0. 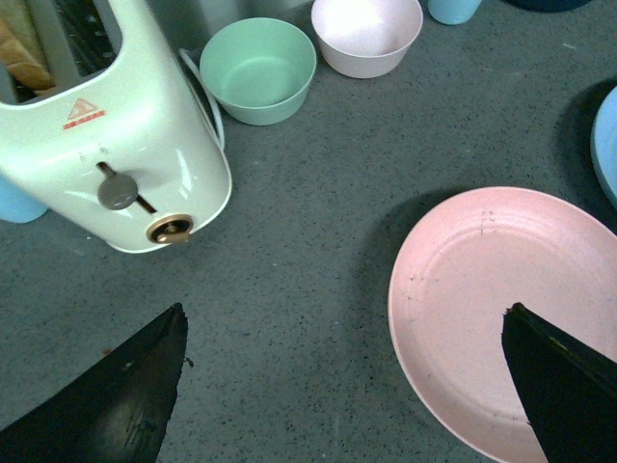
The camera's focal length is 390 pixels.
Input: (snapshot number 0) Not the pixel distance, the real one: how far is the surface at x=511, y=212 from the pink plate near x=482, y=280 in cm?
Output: ~7.0 cm
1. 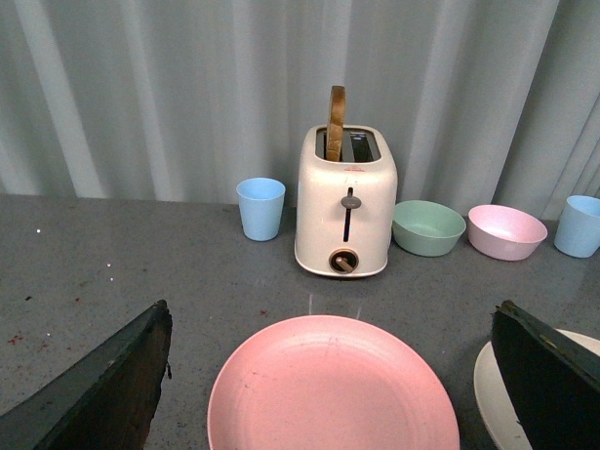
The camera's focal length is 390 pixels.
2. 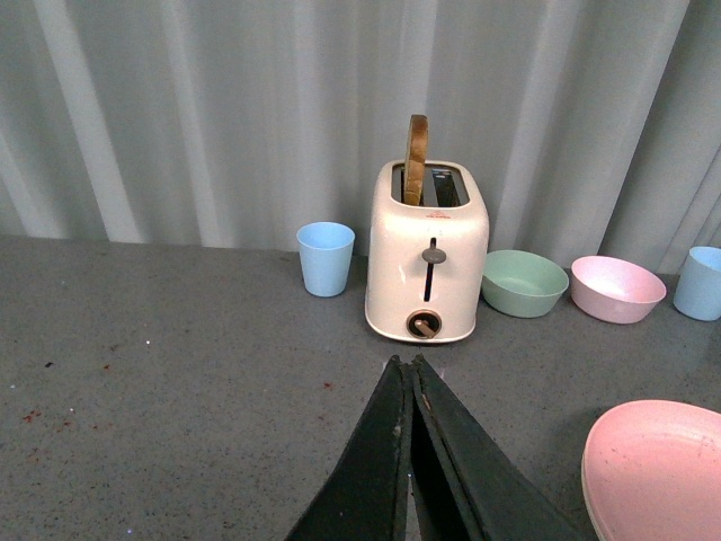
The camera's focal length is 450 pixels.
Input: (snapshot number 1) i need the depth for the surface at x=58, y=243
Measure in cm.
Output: ~62.2 cm
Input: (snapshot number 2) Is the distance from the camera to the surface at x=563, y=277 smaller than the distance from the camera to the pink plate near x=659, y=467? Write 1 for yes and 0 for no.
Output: 0
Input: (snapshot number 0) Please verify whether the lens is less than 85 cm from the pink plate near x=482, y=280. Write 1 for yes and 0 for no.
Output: 1
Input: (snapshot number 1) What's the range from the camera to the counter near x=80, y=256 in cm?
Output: ~59.4 cm
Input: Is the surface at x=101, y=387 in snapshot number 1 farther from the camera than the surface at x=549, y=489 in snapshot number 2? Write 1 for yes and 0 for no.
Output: 0
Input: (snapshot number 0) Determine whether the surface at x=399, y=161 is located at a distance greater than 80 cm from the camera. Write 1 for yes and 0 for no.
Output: 0
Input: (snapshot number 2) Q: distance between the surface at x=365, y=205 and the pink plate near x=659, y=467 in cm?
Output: ~50.2 cm
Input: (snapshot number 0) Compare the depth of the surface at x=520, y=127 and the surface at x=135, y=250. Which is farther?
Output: The surface at x=520, y=127
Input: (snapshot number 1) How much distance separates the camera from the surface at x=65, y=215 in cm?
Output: ~70.4 cm
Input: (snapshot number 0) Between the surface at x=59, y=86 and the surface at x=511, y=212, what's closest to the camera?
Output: The surface at x=59, y=86
